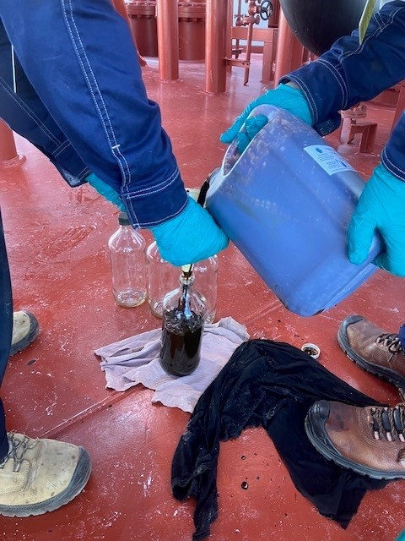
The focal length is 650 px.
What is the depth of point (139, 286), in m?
1.58
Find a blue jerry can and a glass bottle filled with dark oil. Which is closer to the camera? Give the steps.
Blue jerry can: pixel (292, 212), depth ≈ 100.5 cm
Glass bottle filled with dark oil: pixel (182, 326), depth ≈ 127.4 cm
Compare the depths: 100.5 < 127.4
Closer to the camera: blue jerry can
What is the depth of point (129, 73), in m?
0.94
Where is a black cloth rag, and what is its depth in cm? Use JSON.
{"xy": [281, 414], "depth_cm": 124.3}
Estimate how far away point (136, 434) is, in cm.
119.9
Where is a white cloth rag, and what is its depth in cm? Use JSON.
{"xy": [152, 374], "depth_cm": 130.8}
